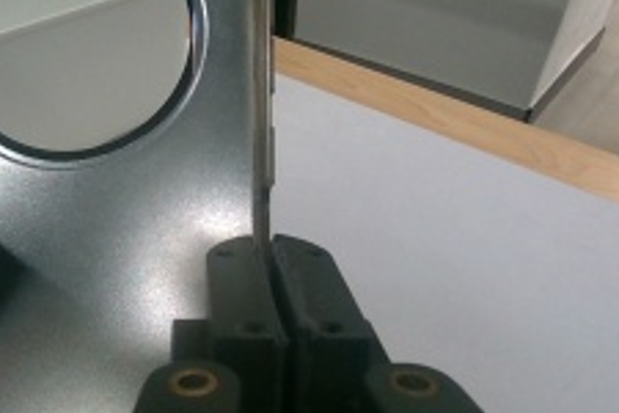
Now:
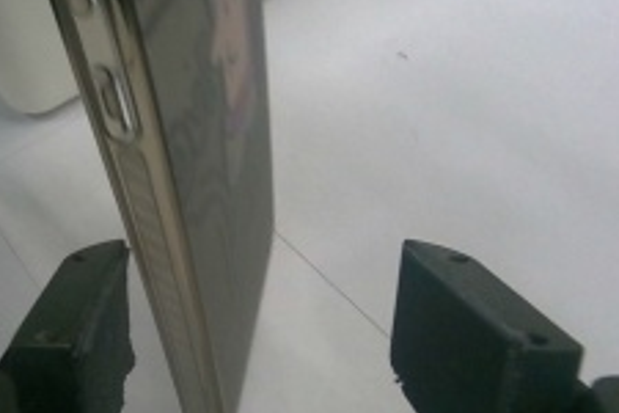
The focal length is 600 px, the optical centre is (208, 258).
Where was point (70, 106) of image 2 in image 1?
out of view
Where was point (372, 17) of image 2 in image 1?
hidden
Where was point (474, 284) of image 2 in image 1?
on the gripper
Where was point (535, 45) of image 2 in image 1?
[298, 209]
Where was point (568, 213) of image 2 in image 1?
hidden
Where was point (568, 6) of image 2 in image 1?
[323, 177]
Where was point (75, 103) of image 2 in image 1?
out of view
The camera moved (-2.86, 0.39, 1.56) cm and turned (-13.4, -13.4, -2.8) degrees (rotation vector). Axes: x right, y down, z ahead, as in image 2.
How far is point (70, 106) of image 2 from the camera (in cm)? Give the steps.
In image 1: out of view, so can't triangulate
Depth ≈ 31.4 cm
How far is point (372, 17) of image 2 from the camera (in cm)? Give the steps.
In image 1: hidden, so can't triangulate
Depth ≈ 32.4 cm
